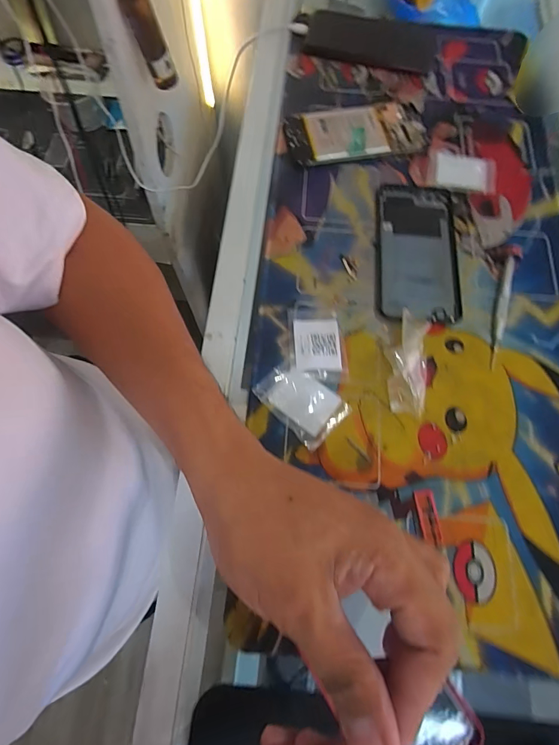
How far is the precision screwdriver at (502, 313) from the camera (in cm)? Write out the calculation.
Edge pixels: (508, 246), (493, 365)
Real size across the line of sight ≈ 10.9 cm
Size in the image = √((508 - 493)² + (365 - 246)²) = 120 px
Focal length ≈ 370 px
Depth = focal length × real size / size in the image = 370 × 10.9 / 120 = 33.6 cm
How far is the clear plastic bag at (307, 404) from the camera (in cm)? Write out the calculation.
Edge pixels: (272, 371), (332, 431)
Real size across the line of sight ≈ 7.0 cm
Size in the image = √((332 - 272)² + (431 - 371)²) = 85 px
Depth = focal length × real size / size in the image = 370 × 7.0 / 85 = 30.5 cm
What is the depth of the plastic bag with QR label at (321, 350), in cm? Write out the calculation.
Edge pixels: (313, 309), (321, 379)
Real size across the line of sight ≈ 6.2 cm
Size in the image = √((321 - 313)² + (379 - 309)²) = 70 px
Depth = focal length × real size / size in the image = 370 × 6.2 / 70 = 32.8 cm
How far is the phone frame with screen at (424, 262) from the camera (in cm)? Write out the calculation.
Edge pixels: (418, 187), (418, 319)
Real size across the line of sight ≈ 12.7 cm
Size in the image = 319 - 187 = 132 px
Depth = focal length × real size / size in the image = 370 × 12.7 / 132 = 35.6 cm
